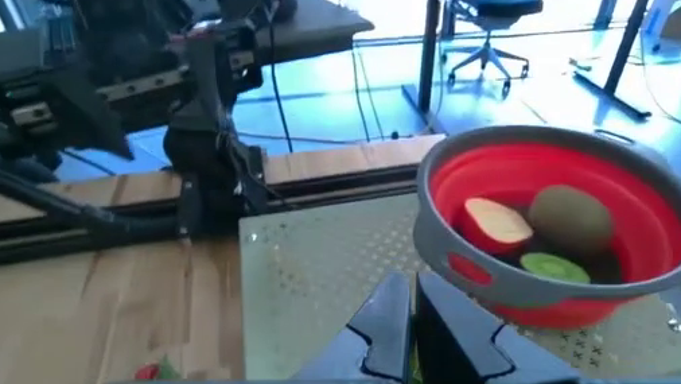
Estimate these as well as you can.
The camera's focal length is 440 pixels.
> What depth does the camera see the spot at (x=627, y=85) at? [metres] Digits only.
3.024
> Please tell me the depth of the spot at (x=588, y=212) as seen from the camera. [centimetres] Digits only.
32.7
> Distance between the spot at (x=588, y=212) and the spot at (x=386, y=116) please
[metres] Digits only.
2.436
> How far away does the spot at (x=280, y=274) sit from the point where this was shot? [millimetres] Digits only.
355
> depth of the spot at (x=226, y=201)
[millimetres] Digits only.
610
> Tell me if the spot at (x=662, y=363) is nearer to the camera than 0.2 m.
no
